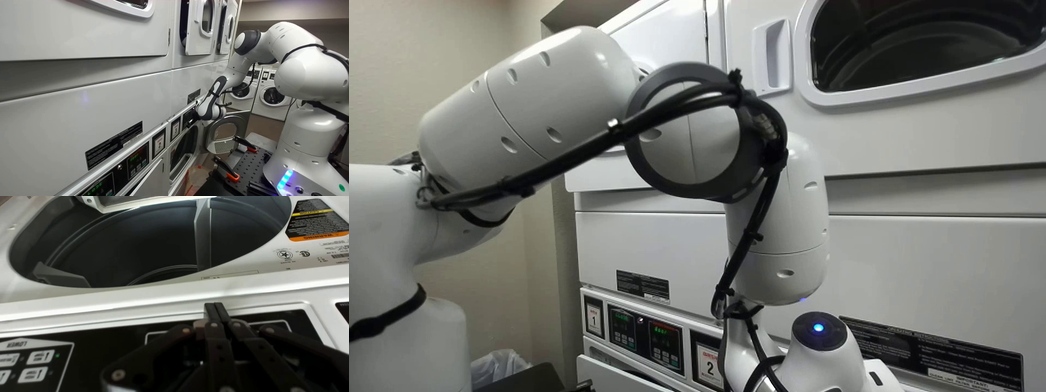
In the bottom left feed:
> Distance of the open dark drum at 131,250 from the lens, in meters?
0.797 m
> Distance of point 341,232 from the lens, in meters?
0.266 m
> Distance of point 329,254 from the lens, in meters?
0.242 m
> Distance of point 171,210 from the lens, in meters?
0.709 m
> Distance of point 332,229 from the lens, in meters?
0.272 m
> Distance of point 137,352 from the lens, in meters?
0.100 m
